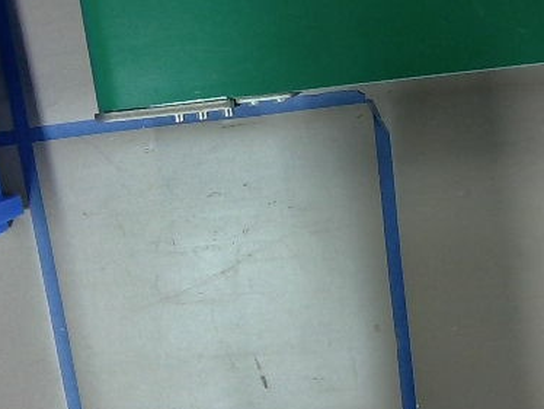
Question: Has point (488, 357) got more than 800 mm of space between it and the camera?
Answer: no

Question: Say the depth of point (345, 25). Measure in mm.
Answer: It's 369 mm away.

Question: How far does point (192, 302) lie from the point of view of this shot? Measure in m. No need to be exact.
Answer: 0.48 m, roughly.

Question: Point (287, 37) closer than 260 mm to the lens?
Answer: no

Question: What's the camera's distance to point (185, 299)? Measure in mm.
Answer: Its depth is about 482 mm.

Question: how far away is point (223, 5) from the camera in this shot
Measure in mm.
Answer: That's 373 mm.

